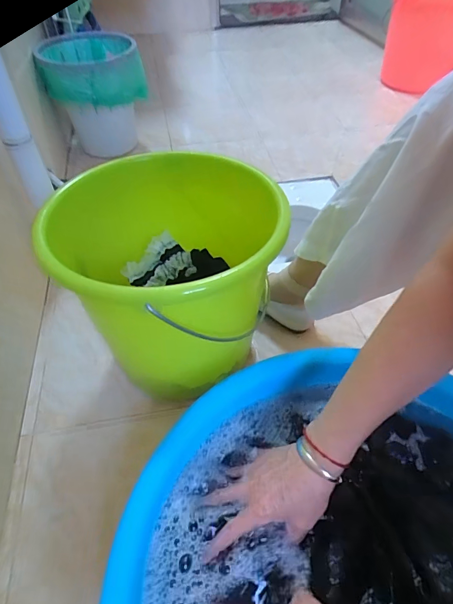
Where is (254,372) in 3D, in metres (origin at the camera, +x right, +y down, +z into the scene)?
(0.035, 0.089, 0.464)

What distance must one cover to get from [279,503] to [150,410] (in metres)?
0.309

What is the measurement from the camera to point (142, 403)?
61.6 centimetres

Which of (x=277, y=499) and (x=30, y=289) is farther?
(x=30, y=289)

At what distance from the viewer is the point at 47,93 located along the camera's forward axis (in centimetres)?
92.9

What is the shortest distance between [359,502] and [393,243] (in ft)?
0.983

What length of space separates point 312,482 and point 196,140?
1.092 meters

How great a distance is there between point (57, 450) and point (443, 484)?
0.531m

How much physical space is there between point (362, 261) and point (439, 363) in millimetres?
189

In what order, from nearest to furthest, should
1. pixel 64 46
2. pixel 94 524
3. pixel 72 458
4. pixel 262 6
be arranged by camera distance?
1. pixel 94 524
2. pixel 72 458
3. pixel 64 46
4. pixel 262 6

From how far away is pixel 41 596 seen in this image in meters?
0.453

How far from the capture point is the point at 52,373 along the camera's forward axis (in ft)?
2.181

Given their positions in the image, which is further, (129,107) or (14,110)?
(129,107)

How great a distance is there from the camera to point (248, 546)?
0.368 m

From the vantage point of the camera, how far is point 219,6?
2.020m

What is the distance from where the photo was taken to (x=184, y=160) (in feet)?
1.826

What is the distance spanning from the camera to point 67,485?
541 mm

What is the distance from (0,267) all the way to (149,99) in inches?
28.73

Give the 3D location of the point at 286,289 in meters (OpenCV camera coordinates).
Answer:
(0.110, -0.022, 0.669)

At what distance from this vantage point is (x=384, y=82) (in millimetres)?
1419

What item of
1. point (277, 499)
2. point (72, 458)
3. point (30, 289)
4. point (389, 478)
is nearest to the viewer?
point (277, 499)

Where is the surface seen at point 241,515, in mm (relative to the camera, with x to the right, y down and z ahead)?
(15, 219, 377)

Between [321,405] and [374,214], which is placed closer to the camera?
[374,214]
